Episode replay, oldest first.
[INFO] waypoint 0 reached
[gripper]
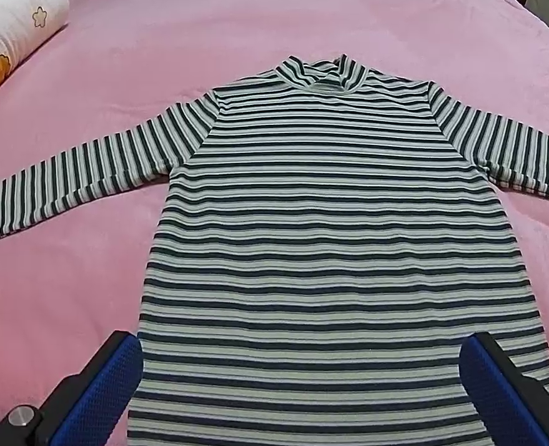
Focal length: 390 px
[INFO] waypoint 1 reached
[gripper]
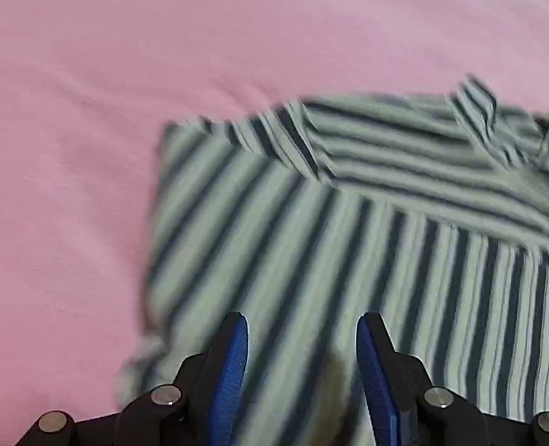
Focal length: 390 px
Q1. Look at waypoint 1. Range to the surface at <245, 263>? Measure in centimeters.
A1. 16.2 cm

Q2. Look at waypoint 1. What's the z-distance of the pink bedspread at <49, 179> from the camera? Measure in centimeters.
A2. 17.9 cm

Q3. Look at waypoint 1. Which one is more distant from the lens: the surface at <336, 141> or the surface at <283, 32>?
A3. The surface at <283, 32>

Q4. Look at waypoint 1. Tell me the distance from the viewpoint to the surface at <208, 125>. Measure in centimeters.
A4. 20.8 cm

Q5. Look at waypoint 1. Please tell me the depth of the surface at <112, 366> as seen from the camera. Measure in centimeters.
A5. 13.5 cm

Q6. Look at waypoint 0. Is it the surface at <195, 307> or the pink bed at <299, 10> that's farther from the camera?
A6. The pink bed at <299, 10>

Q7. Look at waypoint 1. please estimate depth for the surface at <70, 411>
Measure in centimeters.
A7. 12.3 cm

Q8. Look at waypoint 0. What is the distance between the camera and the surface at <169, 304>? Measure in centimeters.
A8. 37.4 cm

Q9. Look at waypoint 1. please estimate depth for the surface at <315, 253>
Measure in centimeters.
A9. 16.9 cm

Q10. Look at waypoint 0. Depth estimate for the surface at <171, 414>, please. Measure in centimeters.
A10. 31.0 cm

